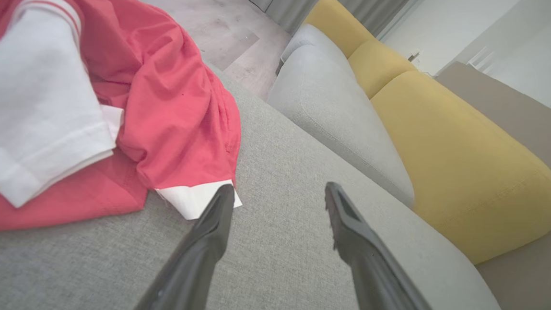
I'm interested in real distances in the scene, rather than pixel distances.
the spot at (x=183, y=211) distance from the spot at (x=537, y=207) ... 96.8 cm
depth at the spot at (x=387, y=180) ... 73.4 cm
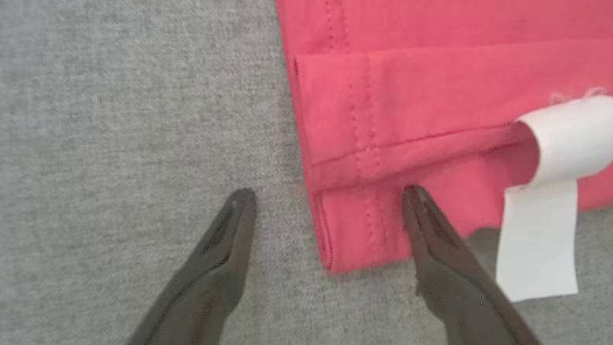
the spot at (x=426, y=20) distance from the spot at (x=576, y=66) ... 4.4 cm
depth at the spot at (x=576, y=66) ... 10.1 cm
